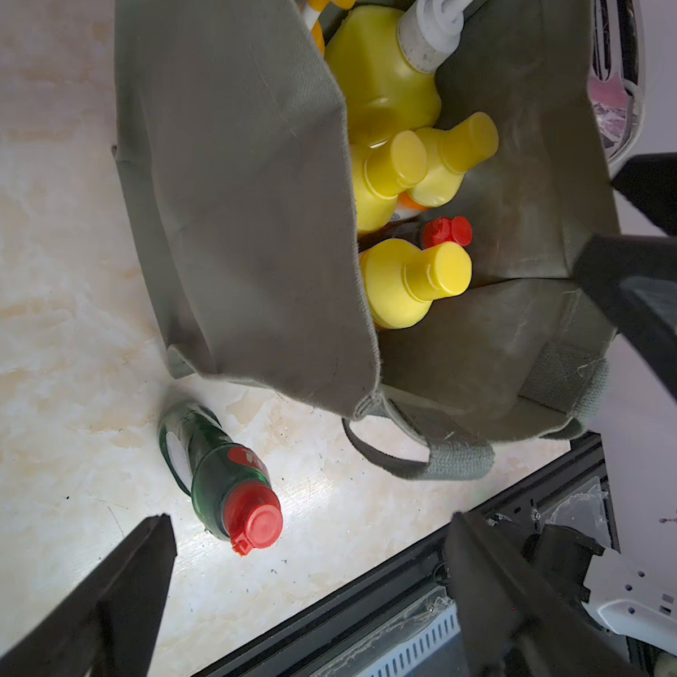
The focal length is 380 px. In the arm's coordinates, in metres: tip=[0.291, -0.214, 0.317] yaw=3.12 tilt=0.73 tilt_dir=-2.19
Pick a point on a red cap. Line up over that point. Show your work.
Red cap: at (255, 517)
Spot straight below the gripper: (184, 433)
Gap right in the image: about 0.023 m
Gap up in the image: about -0.030 m
Image right, in the arm's axes = (cos(yaw), sin(yaw)) = (cos(3.12), sin(3.12)) = (-1.000, 0.022)
Image up, in the arm's axes = (-sin(yaw), cos(yaw)) = (-0.022, -1.000)
Move = gap right * image right + gap up * image up = 0.023 * (-1.000, 0.022) + (-0.030) * (-0.022, -1.000) = (-0.022, 0.031) m
Goal = tip + move = (0.291, -0.214) + (-0.022, 0.031) = (0.269, -0.183) m
Distance to move = sqrt((-0.022)^2 + 0.031^2) = 0.038 m
Lined up before moving (within 0.02 m)? 0.038 >= 0.02, so no
